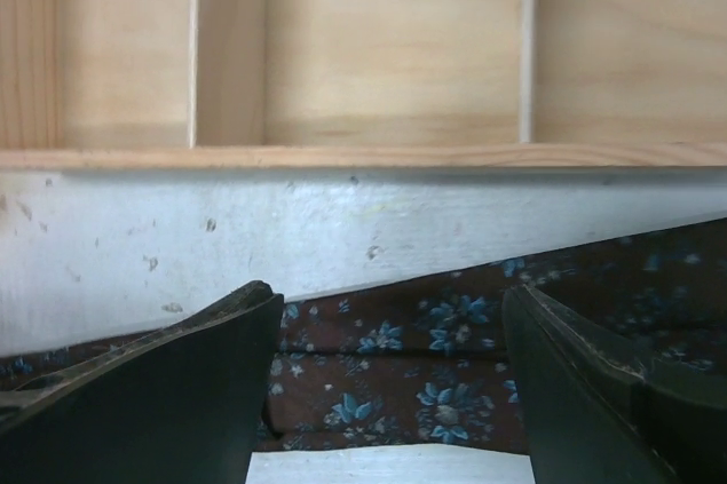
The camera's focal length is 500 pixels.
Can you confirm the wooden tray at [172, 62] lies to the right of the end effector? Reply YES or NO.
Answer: NO
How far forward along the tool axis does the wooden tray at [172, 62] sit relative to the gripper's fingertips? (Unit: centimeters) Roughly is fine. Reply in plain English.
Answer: Along the tool axis, the wooden tray at [172, 62] sits beyond the tool tip by 12 cm.
